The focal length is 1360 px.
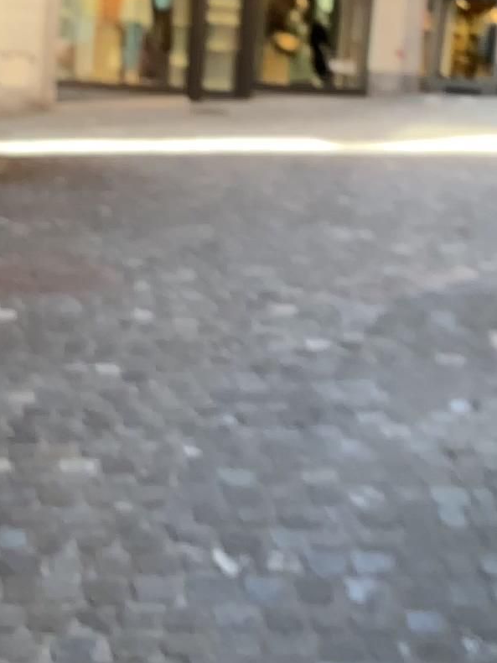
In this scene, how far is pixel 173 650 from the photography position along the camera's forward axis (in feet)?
8.71

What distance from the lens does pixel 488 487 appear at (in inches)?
134

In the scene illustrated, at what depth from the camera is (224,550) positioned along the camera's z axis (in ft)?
9.98

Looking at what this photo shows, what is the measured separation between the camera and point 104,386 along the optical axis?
4.01m

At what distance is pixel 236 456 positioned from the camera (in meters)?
3.54

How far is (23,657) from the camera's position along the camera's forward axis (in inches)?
102

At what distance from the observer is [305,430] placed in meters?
3.72
